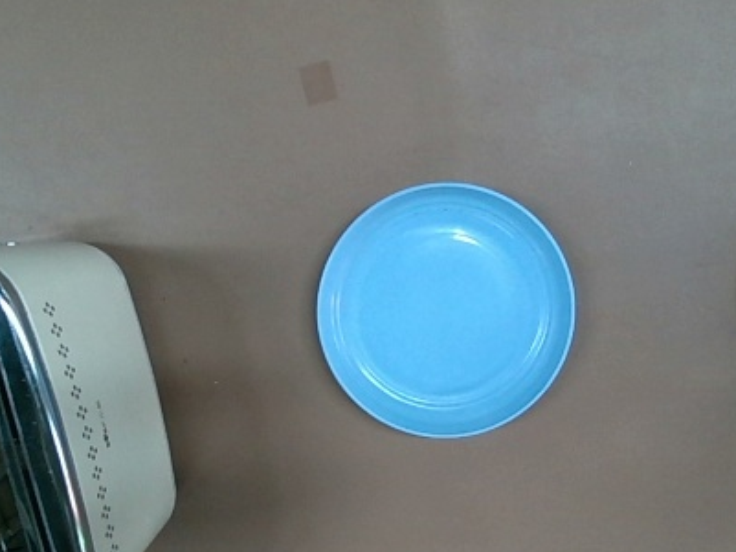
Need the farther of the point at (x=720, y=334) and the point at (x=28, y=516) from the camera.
The point at (x=720, y=334)

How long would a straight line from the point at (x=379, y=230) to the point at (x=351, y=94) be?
107 mm

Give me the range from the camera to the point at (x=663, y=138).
558 mm

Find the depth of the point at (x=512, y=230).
553 mm

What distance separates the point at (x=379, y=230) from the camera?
556 mm

